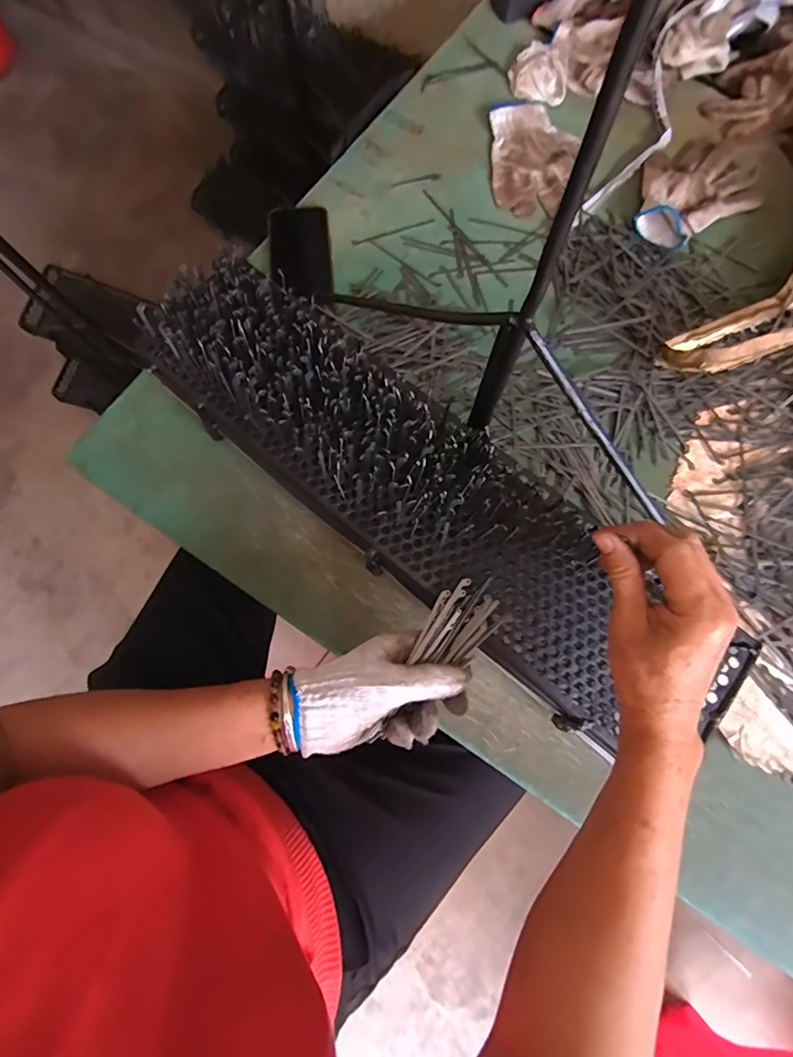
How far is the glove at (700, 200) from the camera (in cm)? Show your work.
Edge pixels: (641, 196), (762, 196)
Physical size ≈ 15.2 cm
Size in pixels = 762 − 641 = 121 px
Focal length ≈ 480 px
Distance from the camera = focal length × physical size / size in pixels = 480 × 15.2 / 121 = 60.3 cm
